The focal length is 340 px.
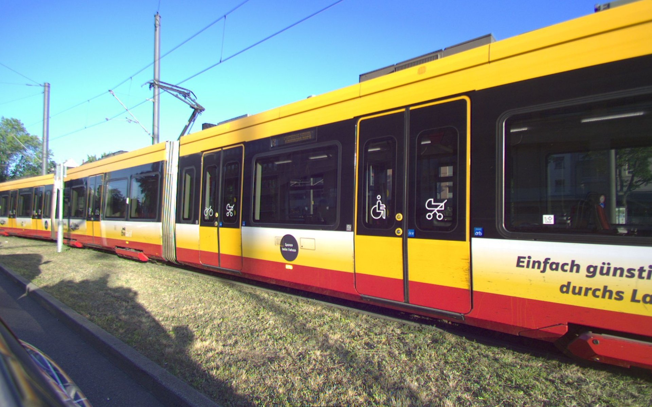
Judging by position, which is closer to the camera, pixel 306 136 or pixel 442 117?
pixel 442 117

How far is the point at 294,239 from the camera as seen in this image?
17.5ft

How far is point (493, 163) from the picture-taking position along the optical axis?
11.6 feet

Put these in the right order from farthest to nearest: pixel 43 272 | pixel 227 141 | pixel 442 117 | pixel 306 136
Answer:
pixel 43 272
pixel 227 141
pixel 306 136
pixel 442 117

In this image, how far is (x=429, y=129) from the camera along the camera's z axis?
394 centimetres

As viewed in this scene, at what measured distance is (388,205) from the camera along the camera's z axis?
14.1 ft

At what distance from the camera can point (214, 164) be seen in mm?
6981

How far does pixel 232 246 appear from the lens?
6.45 m

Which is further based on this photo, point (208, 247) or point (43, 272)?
point (43, 272)

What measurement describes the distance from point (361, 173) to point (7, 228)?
2345 centimetres

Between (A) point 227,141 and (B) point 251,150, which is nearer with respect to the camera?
(B) point 251,150

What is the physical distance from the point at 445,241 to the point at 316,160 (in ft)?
15.3

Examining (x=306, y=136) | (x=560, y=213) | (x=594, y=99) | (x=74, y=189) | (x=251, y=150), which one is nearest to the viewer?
(x=594, y=99)

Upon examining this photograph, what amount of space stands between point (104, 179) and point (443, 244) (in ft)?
36.7

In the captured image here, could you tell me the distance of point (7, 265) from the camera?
29.7 feet

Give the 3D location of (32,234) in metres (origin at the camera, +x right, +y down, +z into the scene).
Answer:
(-14.43, 1.56, 16.95)

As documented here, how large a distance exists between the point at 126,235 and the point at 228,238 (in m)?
5.15

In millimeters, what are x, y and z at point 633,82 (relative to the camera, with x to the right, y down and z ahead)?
(2689, -999, 2913)

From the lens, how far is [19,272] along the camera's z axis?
7.86 meters

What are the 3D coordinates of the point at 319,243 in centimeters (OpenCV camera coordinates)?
(-3, 58, 497)

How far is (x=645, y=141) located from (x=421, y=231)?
3397 mm

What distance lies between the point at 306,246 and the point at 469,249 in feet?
7.81

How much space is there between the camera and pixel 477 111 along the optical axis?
3.61m
